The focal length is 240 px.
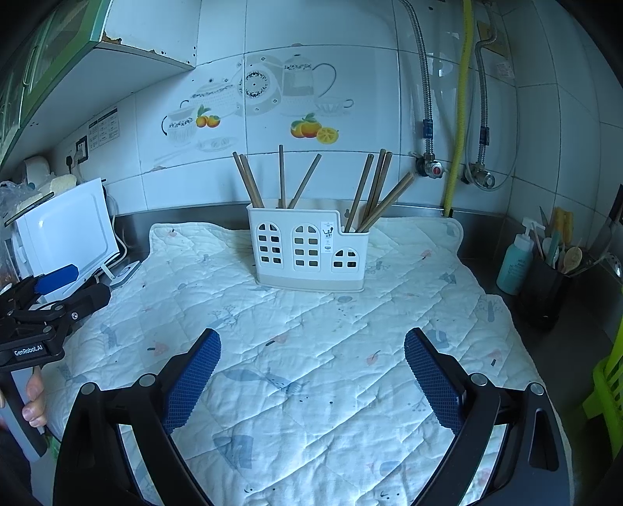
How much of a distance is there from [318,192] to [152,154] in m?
0.449

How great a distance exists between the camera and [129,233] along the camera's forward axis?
0.582 m

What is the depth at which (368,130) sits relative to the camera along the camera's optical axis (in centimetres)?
42.8

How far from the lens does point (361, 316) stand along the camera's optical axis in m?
0.345

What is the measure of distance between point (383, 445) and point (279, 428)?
104 mm

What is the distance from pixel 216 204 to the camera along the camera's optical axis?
52.7 centimetres

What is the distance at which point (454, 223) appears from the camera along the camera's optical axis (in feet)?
1.528

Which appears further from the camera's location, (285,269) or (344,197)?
(344,197)

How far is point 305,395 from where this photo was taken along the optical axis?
9.15 inches

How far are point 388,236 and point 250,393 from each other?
0.405 metres

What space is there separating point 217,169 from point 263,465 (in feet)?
1.808

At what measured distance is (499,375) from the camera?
21.4 cm

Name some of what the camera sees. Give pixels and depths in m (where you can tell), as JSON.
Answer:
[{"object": "white holder", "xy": [310, 251], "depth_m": 0.374}, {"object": "tiled wall", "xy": [350, 51]}, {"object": "wooden chopsticks", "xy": [284, 181]}, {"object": "teal bottle", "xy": [514, 261], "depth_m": 0.349}, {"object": "steel worktop", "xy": [564, 350]}, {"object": "green basket", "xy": [608, 382]}]

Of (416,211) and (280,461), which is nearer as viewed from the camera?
(280,461)

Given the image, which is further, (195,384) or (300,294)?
(300,294)

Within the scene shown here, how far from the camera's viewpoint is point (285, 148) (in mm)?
463

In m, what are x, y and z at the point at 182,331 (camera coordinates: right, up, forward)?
(-0.193, -0.100, 0.313)

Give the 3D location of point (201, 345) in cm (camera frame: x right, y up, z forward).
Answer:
(-4.3, -3.2, 8.4)
